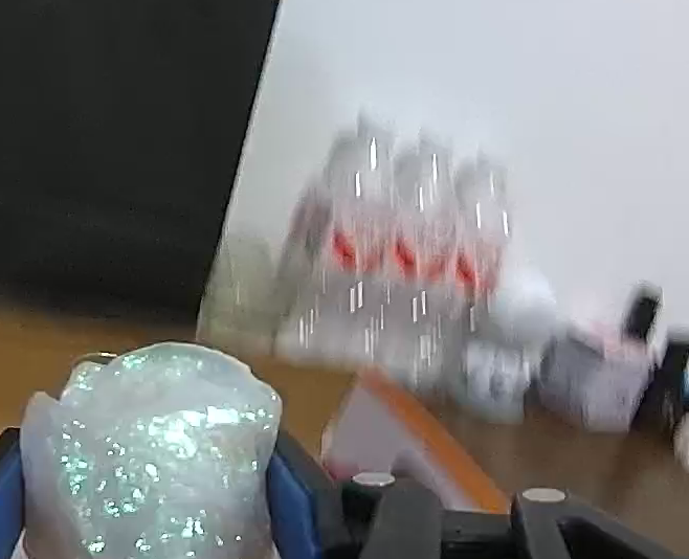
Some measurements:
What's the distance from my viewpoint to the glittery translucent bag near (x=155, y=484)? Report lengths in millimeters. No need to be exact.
approximately 124 millimeters

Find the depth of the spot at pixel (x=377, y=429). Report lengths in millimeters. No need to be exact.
approximately 482 millimeters

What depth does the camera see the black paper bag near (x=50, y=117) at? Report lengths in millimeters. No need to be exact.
approximately 438 millimeters

